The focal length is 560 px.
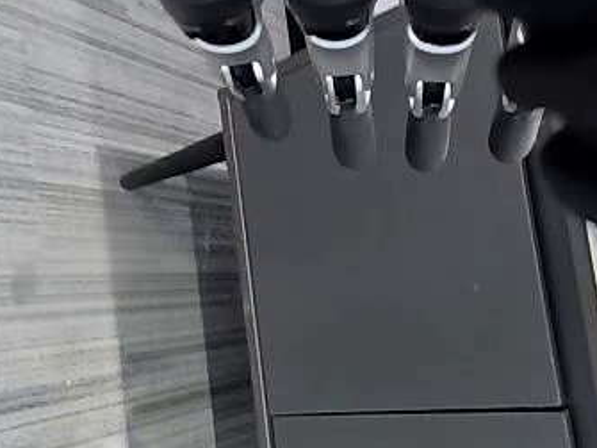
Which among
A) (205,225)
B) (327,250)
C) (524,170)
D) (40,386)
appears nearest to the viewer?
(524,170)

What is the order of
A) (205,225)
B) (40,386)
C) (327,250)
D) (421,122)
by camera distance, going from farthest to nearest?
(205,225)
(40,386)
(327,250)
(421,122)

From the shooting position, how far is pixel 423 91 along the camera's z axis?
0.150 metres

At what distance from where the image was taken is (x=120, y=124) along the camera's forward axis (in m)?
0.893

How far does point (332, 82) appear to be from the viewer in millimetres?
158

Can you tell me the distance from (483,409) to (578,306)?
126 millimetres

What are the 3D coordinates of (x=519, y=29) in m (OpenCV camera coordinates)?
(0.025, -0.023, 0.062)

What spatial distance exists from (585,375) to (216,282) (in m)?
0.668

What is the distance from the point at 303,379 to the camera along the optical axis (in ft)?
1.933

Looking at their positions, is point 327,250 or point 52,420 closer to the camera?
point 327,250

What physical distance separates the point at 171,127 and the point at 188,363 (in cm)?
37.6

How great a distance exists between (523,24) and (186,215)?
91.7 centimetres

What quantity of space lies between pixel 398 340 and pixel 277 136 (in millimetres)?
386

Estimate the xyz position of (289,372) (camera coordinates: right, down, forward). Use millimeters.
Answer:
(-8, 158, 601)

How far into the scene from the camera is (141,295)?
0.867m

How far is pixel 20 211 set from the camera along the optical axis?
0.763 metres

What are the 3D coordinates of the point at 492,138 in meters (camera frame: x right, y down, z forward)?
(0.057, -0.025, 0.158)

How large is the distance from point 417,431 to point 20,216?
548mm

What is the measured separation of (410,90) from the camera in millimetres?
153

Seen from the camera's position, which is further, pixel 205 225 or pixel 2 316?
pixel 205 225

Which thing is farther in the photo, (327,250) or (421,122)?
(327,250)

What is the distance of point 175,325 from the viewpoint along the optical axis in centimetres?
90.2

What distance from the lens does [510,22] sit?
0.199 ft
